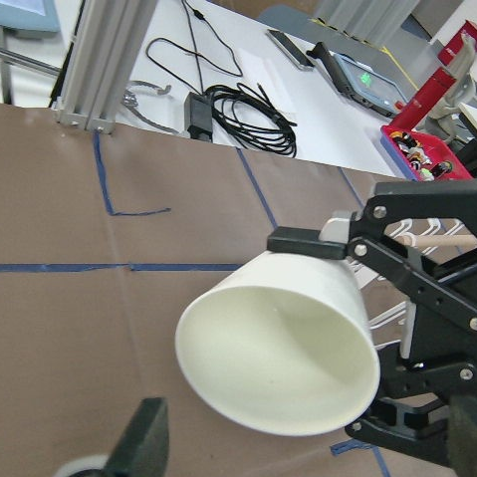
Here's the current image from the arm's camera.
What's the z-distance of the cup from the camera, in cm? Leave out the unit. 25.9
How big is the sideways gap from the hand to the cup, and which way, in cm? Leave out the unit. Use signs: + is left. 1.4
